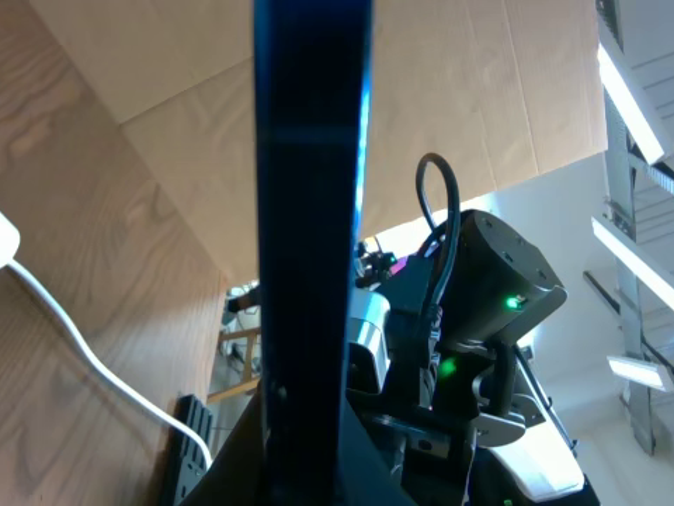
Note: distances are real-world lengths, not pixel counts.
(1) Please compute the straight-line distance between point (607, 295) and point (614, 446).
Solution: approximately 1.59 m
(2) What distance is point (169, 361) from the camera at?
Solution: approximately 0.68 m
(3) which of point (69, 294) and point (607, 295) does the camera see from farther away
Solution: point (607, 295)
